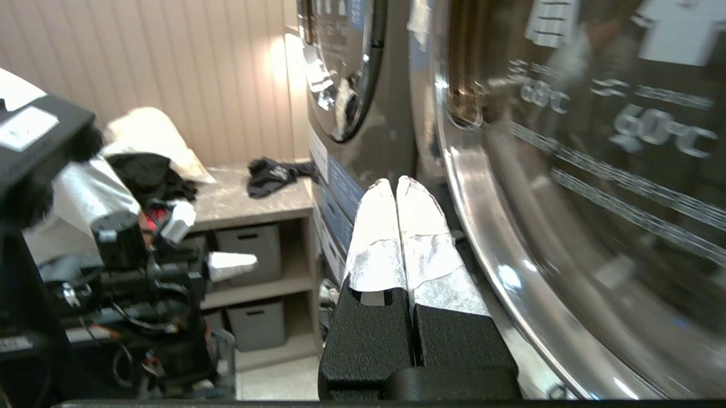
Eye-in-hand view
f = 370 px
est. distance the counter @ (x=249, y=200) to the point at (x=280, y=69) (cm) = 58
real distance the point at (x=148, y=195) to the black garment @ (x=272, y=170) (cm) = 44
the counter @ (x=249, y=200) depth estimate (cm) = 140
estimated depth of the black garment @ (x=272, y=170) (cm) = 146
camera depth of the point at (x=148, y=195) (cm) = 122
